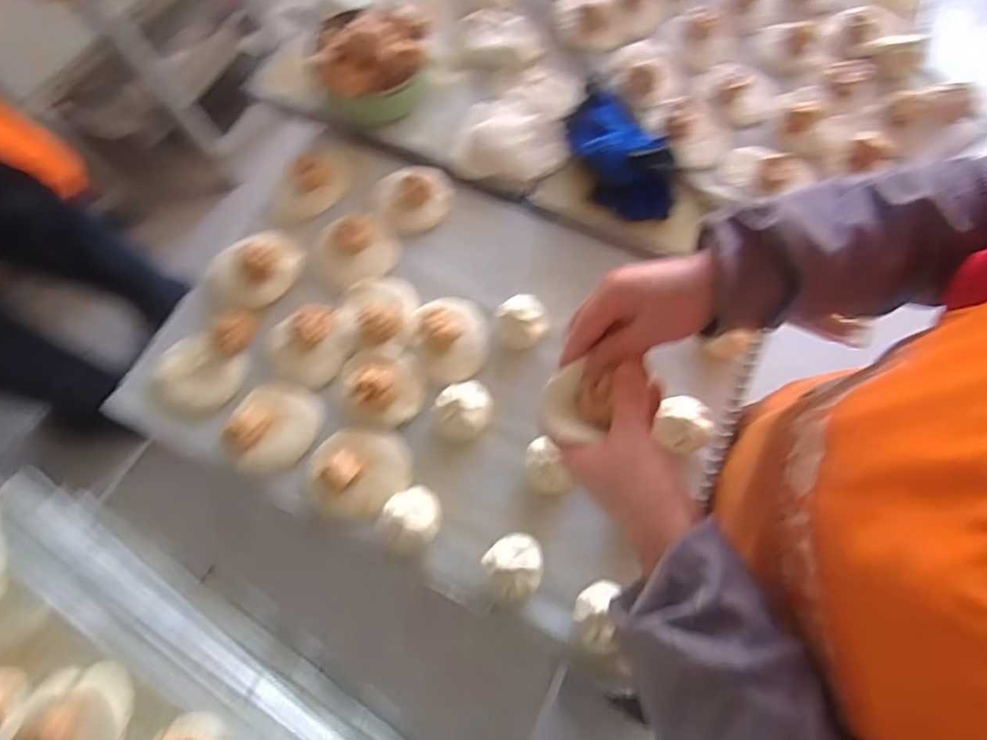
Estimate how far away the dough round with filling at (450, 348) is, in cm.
63.2
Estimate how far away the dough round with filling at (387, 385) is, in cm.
60.6
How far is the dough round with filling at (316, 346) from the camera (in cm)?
62.5
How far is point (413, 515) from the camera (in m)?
0.53
